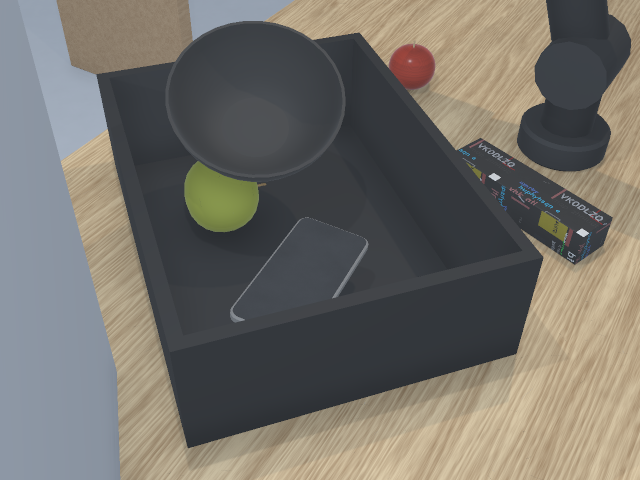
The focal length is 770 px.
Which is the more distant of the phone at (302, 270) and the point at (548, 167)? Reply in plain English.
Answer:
Of the phone at (302, 270) and the point at (548, 167), the one farther from the camera is the point at (548, 167).
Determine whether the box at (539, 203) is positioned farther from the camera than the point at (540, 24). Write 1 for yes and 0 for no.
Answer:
0
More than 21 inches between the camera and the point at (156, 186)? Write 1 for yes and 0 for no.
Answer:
1
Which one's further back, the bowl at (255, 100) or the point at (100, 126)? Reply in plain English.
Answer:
Between the point at (100, 126) and the bowl at (255, 100), the one that lies farther from the camera is the point at (100, 126).
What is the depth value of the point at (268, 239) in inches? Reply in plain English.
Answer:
Measured from the camera, the point at (268, 239) is 31.5 inches away.
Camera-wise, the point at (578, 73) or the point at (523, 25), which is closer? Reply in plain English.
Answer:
Of the point at (578, 73) and the point at (523, 25), the shallower in depth is the point at (578, 73).
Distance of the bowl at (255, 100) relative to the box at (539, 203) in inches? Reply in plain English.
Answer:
The direct distance between the box at (539, 203) and the bowl at (255, 100) works out to 12.2 inches.
